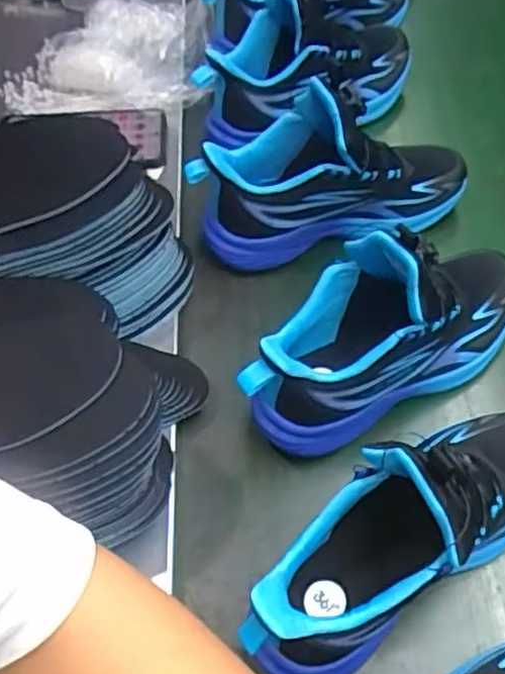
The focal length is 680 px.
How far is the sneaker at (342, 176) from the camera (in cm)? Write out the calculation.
Opposite edges: (202, 228), (465, 161)
Actual size across the line of sight ≈ 24.7 cm
Apparent size = √((465 − 202)² + (228 − 161)²) = 271 px
Distance = focal length × actual size / apparent size = 680 × 24.7 / 271 = 62.0 cm
